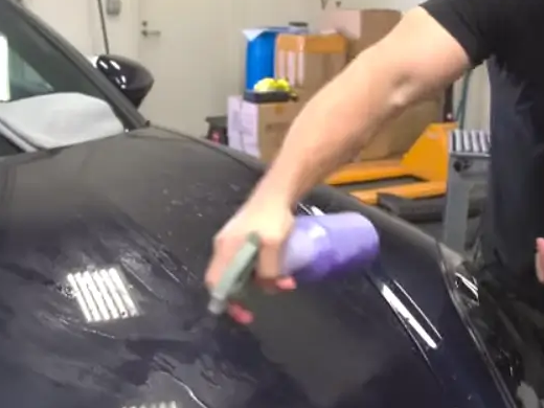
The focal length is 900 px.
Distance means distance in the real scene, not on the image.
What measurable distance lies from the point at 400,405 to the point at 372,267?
31 centimetres

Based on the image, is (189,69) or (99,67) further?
(189,69)

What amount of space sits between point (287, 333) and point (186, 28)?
465 cm

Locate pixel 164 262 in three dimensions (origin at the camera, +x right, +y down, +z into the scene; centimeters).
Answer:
(-15, 8, 124)

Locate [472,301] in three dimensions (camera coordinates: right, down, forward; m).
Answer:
(0.31, 0.15, 1.39)

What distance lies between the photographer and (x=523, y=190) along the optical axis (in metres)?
1.48

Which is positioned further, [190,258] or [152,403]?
[190,258]

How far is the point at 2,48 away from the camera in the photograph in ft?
6.13

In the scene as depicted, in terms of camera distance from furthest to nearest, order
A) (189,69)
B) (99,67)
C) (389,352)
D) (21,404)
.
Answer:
(189,69)
(99,67)
(389,352)
(21,404)

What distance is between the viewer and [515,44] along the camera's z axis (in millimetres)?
1338

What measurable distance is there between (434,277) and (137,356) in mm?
522

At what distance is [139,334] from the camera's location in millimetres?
1060

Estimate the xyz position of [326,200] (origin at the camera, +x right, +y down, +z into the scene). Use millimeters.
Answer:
(95, -6, 1556)

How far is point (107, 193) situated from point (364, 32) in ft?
12.4

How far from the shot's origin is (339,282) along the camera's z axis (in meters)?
1.24

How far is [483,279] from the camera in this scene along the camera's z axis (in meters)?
1.65

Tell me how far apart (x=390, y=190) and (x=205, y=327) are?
3446mm

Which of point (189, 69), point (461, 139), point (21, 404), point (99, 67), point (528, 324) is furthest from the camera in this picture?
point (189, 69)

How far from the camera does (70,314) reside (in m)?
1.09

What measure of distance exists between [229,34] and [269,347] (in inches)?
190

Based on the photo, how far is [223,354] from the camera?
3.43 ft

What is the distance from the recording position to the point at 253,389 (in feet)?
3.27

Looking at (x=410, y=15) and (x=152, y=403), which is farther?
(x=410, y=15)
